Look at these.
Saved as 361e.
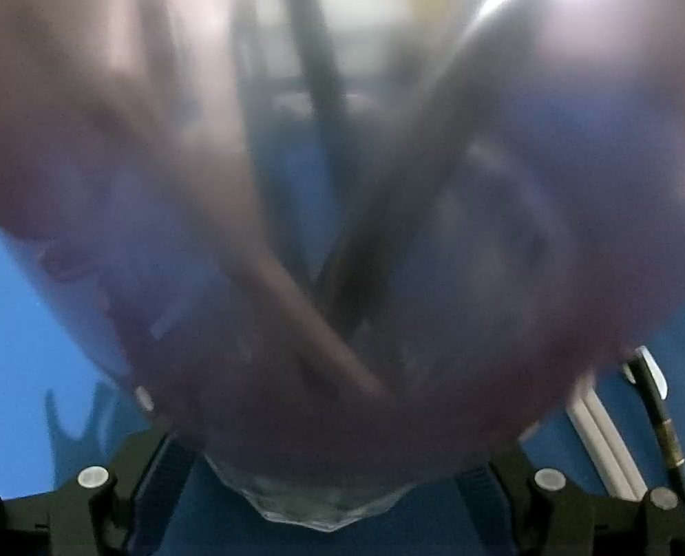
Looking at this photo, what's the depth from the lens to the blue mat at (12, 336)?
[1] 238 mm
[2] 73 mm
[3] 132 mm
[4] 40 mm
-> 3
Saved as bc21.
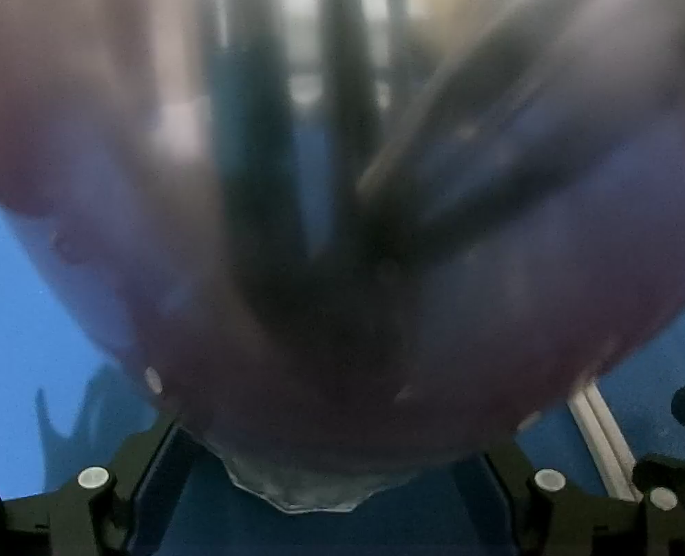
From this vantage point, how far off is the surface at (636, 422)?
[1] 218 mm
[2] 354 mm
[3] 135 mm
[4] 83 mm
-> 3
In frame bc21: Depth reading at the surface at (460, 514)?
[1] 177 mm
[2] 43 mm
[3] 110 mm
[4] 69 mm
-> 3
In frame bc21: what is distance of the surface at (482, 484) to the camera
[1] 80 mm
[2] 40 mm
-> 1
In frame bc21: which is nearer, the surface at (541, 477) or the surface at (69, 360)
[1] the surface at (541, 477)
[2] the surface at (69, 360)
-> 1
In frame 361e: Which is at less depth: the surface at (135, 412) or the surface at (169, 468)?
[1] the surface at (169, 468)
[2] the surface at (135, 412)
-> 1
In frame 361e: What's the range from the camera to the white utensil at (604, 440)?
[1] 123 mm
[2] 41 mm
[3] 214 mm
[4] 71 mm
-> 1
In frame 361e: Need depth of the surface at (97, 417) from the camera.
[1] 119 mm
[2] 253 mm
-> 1
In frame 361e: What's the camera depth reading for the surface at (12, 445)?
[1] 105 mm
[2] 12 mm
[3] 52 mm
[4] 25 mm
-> 1
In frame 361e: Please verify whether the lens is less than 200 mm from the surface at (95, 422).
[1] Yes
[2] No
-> 1
